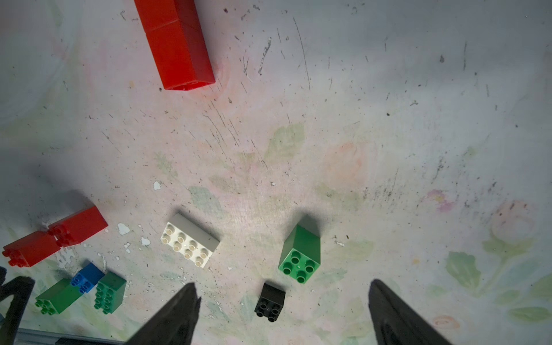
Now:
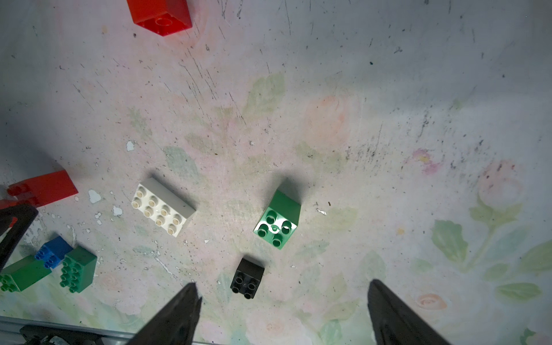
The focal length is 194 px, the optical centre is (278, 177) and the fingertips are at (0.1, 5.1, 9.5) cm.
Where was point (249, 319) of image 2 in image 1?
[271, 335]
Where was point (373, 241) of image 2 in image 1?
[389, 269]
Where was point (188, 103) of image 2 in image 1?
[211, 148]
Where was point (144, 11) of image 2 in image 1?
[174, 80]
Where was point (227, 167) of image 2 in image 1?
[249, 204]
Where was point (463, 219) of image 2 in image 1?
[476, 251]
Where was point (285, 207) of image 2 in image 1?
[306, 244]
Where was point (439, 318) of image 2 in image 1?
[453, 336]
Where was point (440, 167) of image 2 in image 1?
[455, 206]
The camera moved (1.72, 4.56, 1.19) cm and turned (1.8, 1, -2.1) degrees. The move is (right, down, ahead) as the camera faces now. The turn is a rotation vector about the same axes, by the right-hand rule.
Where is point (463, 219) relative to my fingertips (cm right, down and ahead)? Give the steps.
Same point in image 1: (476, 251)
Lens distortion: small
With the camera's turn undone = (476, 251) rotated by (-1.8, -1, 2.1) degrees = (469, 264)
Shift in y = 264 - 219 = 45 px
Pixels from centre = 264 - 177 = 87 px
Depth = (focal length · move down - pixels from centre · move ahead) / shift = (194 · 4.56 - 87 · 1.19) / 45 = (884.64 - 103.53) / 45 = 781.11 / 45 = 17.4 cm
Right of the camera ≈ 16.6 cm
Down from the camera ≈ 3.5 cm
From the fingertips = (right, down, depth) - fingertips = (16.6, 3.5, 17.4) - (0.1, 5.1, 9.5) = (16.5, -1.6, 7.9) cm
Between the fingers? no
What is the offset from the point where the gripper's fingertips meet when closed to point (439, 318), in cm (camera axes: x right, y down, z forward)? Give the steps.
Same point in image 1: (453, 336)
Lens distortion: small
With the camera's turn undone = (453, 336) rotated by (-1.8, -1, 2.1) degrees = (445, 350)
Shift in y = 350 - 318 = 32 px
Pixels from centre = 350 - 177 = 173 px
Depth = (focal length · move down - pixels from centre · move ahead) / shift = (194 · 4.56 - 173 · 1.19) / 32 = (884.64 - 205.87) / 32 = 678.77 / 32 = 21.2 cm
Right of the camera ≈ 17.6 cm
Down from the camera ≈ 14.3 cm
From the fingertips = (right, down, depth) - fingertips = (17.6, 14.3, 21.2) - (0.1, 5.1, 9.5) = (17.5, 9.2, 11.7) cm
Between the fingers? no
